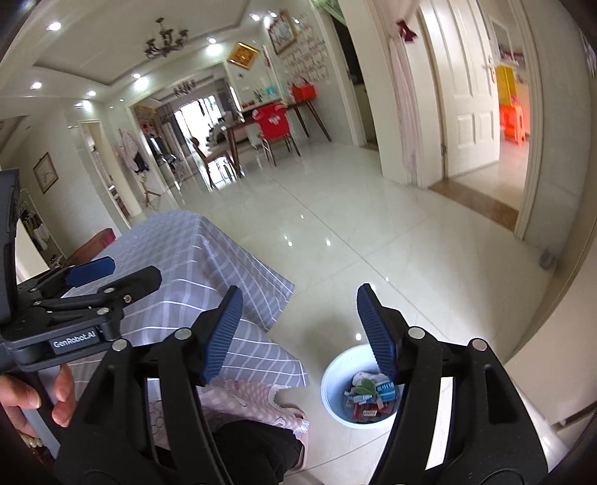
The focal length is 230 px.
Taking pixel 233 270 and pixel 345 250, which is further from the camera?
pixel 345 250

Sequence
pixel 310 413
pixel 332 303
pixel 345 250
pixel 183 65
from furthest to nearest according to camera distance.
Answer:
pixel 183 65 → pixel 345 250 → pixel 332 303 → pixel 310 413

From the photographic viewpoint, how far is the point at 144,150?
3.408m

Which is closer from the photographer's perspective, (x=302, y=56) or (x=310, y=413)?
(x=310, y=413)

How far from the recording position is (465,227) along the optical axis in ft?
3.596

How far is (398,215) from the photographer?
4.524 ft

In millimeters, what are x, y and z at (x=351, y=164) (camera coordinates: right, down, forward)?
(513, -675, 2252)

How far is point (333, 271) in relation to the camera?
3.841 feet

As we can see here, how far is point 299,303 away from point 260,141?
3.653m

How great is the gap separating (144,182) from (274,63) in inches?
130.30

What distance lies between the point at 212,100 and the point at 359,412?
5511 millimetres

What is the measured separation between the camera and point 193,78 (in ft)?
12.437

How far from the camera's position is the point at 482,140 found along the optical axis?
1394 mm

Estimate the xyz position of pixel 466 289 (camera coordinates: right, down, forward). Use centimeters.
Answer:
(73.9, 26.3, 81.1)

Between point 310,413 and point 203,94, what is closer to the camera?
point 310,413

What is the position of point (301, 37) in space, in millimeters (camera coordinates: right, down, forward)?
(7, -2560, 2247)

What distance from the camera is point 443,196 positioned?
4.551 feet

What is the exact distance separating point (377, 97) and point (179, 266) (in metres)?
1.652

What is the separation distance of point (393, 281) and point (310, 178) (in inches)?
59.02

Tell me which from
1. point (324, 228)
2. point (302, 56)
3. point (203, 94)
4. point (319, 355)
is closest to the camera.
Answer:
point (319, 355)

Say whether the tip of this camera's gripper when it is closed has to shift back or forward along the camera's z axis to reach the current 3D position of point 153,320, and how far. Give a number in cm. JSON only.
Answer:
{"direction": "forward", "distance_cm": 11.2}

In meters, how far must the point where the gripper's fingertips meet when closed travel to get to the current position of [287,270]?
1.164

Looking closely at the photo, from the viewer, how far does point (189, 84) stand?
3.853m

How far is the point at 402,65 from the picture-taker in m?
1.048

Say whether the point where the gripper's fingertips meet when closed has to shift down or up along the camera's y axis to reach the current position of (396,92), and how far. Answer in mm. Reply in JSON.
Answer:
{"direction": "up", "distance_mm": 941}

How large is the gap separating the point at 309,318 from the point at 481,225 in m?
1.117

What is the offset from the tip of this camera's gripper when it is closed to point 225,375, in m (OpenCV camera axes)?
(-0.147, 0.244, 0.235)
